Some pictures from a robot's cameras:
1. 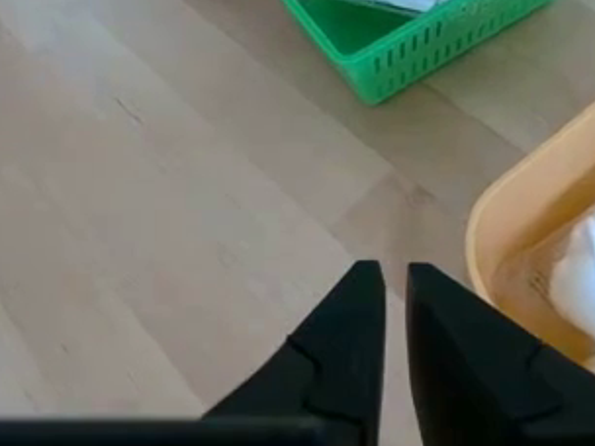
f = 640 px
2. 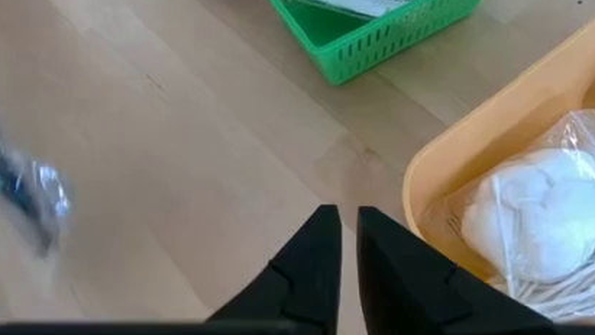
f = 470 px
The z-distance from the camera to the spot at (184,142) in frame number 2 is 33.4 centimeters.
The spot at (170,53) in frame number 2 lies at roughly 37.8 centimeters from the camera.
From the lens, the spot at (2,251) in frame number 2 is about 31.9 centimeters away.
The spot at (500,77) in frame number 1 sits 32.4 centimeters from the camera.
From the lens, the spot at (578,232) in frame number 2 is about 21.5 centimeters away.
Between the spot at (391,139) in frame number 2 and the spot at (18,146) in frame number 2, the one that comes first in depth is the spot at (391,139) in frame number 2.
